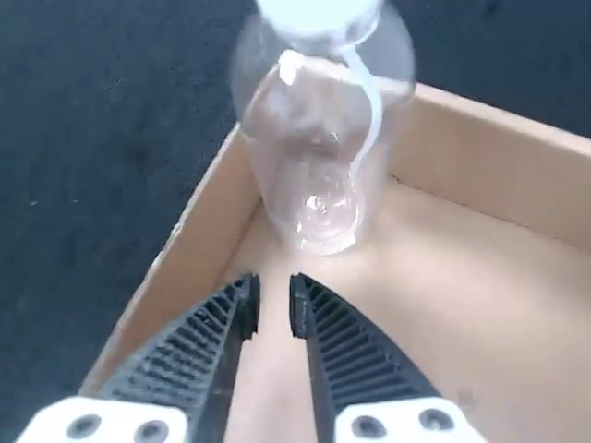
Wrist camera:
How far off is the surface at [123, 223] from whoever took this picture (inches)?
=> About 7.1 inches
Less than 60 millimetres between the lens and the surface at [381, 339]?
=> No
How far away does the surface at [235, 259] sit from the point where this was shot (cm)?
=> About 17.2 centimetres
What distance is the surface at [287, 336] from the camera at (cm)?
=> About 16.1 centimetres
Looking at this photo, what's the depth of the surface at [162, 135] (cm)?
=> About 19.2 centimetres
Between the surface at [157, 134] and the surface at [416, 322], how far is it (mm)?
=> About 138 millimetres
